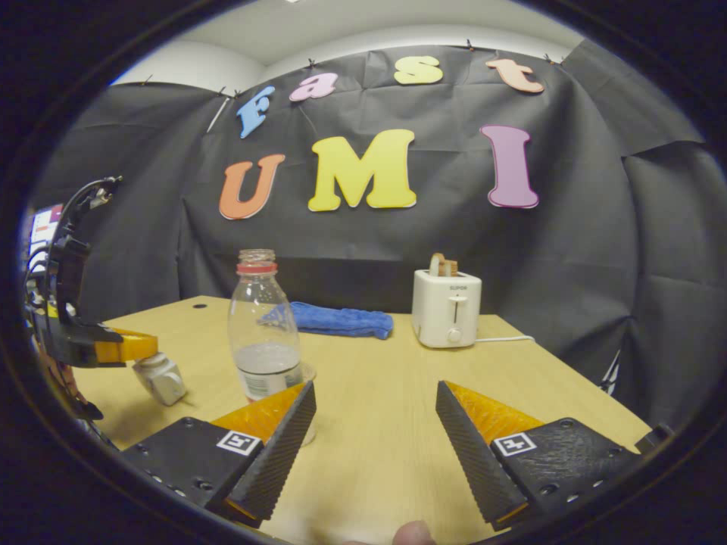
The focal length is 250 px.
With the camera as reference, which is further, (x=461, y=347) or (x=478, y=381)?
(x=461, y=347)

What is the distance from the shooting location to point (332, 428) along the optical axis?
0.808ft

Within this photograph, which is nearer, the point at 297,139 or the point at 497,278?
the point at 497,278

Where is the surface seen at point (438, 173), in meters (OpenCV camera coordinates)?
(0.231, -0.358, 0.691)

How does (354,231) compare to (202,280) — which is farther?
(202,280)

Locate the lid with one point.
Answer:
(159, 378)

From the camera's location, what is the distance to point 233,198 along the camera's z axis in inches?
38.79

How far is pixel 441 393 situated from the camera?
0.418 ft

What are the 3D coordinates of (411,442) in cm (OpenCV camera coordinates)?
(5.2, 22.6, 21.7)

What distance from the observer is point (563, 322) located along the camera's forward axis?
1.853 feet

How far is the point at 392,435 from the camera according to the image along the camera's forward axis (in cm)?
23.3

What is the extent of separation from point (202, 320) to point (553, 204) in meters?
1.16

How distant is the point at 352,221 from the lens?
788mm

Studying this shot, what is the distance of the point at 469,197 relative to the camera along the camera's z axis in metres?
0.66

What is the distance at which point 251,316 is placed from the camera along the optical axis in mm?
175

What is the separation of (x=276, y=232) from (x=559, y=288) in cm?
101.5

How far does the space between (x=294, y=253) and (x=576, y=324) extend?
101.9 cm

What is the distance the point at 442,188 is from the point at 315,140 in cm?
55.9
